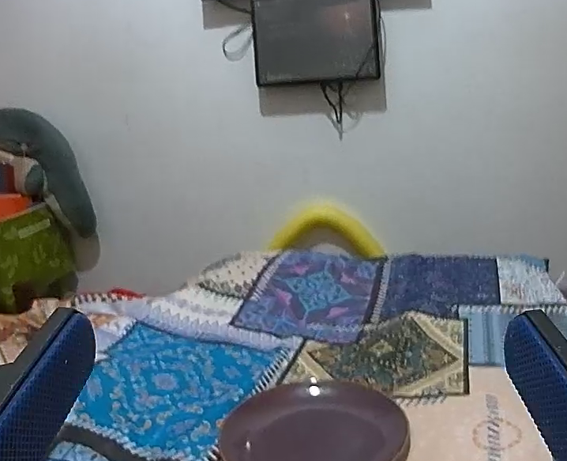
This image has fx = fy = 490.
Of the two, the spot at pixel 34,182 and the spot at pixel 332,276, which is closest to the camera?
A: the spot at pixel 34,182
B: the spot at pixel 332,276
B: the spot at pixel 332,276
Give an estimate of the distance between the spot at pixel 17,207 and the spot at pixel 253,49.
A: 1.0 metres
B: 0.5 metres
A: 1.0 metres
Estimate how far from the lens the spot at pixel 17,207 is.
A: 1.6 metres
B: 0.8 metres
A: 1.6 metres
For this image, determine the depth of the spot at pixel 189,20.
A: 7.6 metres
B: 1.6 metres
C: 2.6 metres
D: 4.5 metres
B: 1.6 metres
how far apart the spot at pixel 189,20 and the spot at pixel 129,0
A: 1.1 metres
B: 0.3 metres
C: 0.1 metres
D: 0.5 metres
B: 0.3 metres
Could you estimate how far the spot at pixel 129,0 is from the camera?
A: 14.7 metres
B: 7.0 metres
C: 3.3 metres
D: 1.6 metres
D: 1.6 metres
